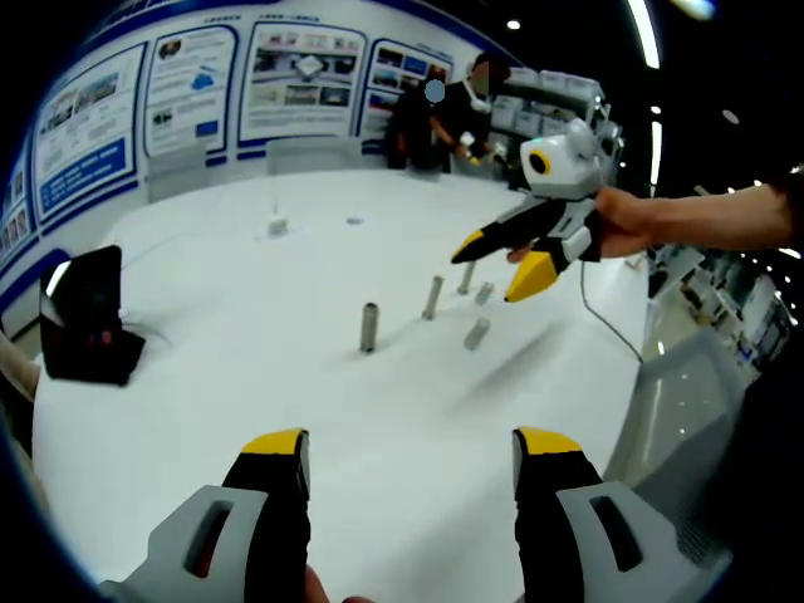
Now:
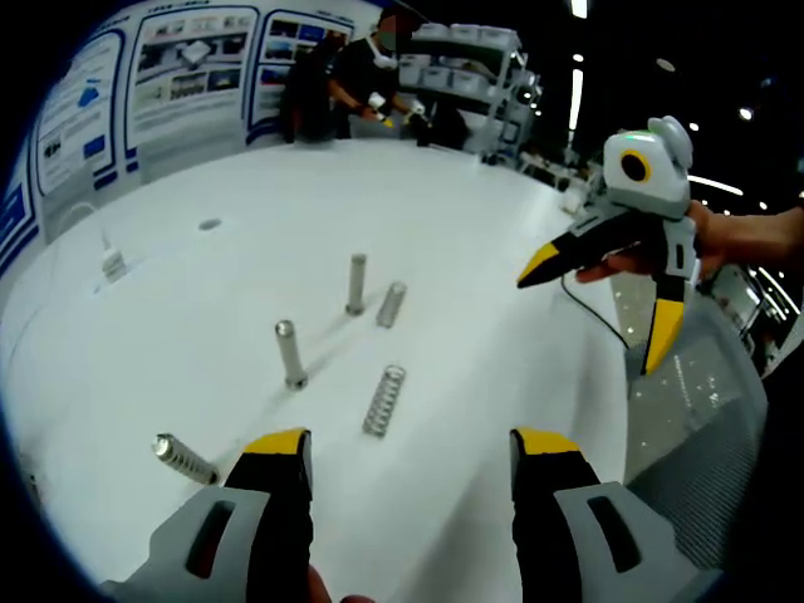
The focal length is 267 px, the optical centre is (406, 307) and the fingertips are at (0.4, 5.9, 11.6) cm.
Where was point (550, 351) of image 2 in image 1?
[571, 362]
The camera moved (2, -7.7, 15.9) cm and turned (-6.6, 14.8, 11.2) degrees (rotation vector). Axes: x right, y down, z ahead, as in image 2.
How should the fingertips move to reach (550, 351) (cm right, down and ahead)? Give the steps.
In image 1: (571, 362)
Lens distortion: too large to triangulate
Depth ~ 25.1 cm
Right of the camera ~ 15.3 cm
Down from the camera ~ 4.6 cm
Offset = (right, down, depth) - fingertips = (15.3, 4.6, 25.1) - (0.4, 5.9, 11.6) = (14.9, -1.3, 13.5) cm
Between the fingers? no
